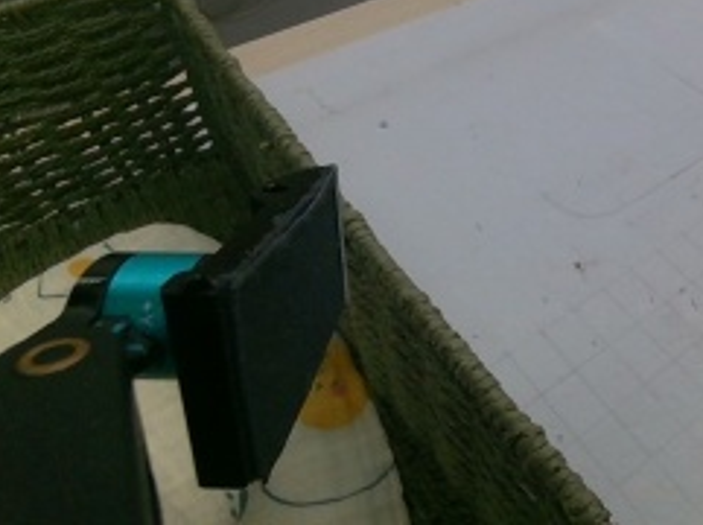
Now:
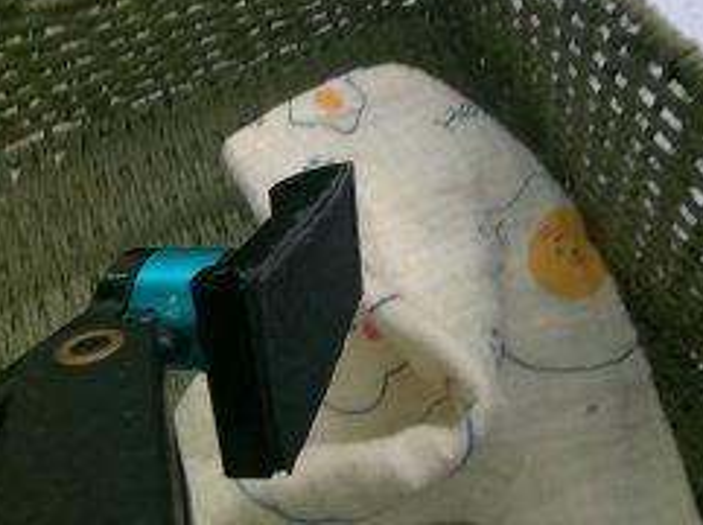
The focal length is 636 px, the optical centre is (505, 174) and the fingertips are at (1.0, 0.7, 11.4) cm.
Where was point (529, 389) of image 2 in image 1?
out of view
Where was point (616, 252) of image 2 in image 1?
[376, 376]
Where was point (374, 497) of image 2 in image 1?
out of view
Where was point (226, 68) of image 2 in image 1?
[8, 230]
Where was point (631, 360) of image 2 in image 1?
[385, 482]
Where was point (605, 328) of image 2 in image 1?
[362, 454]
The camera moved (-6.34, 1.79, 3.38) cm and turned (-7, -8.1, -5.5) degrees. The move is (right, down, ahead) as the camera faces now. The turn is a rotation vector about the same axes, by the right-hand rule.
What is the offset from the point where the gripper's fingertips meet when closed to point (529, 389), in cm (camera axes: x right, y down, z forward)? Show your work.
Match in image 1: out of view, so can't triangulate
Depth ≈ 21.2 cm
Right of the camera = (x - centre x) · depth / focal length = (529 - 505) · 21.2 / 636 = 0.8 cm
Down from the camera = (y - centre y) · depth / focal length = (389 - 174) · 21.2 / 636 = 7.2 cm
From the fingertips = (right, down, depth) - fingertips = (0.8, 7.2, 21.2) - (1.0, 0.7, 11.4) = (-0.2, 6.5, 9.8) cm
Would the fingertips close on that exact spot? no
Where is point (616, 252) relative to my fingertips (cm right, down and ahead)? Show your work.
Match in image 1: (376, 376)
Lens distortion: small
Corrected for the turn = (376, 376) rotated by (7, 8.1, 5.5) degrees = (456, 282)
Shift in x = 456 - 616 = -160 px
Pixels from centre = 456 - 505 = -49 px
Depth = (focal length · move right - pixels from centre · move ahead) / shift = (636 · (-6.34) - (-49) · 3.38) / (-160) = (-4032.24 - (-165.62)) / (-160) = -3866.62 / (-160) = 24.2 cm
Right of the camera = (x - centre x) · depth / focal length = (616 - 505) · 24.2 / 636 = 4.2 cm
Down from the camera = (y - centre y) · depth / focal length = (252 - 174) · 24.2 / 636 = 3.0 cm
From the fingertips = (right, down, depth) - fingertips = (4.2, 3.0, 24.2) - (1.0, 0.7, 11.4) = (3.2, 2.3, 12.8) cm
Would the fingertips close on that exact spot? no
